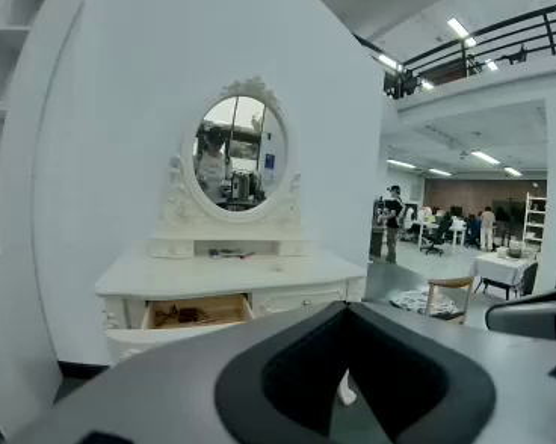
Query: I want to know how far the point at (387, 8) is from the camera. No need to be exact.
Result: About 3.3 m.
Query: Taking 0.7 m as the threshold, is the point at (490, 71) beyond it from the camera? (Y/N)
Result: Y.
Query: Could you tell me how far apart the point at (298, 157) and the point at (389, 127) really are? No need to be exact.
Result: About 3.4 m.
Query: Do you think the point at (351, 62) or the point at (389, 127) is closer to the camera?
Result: The point at (351, 62).
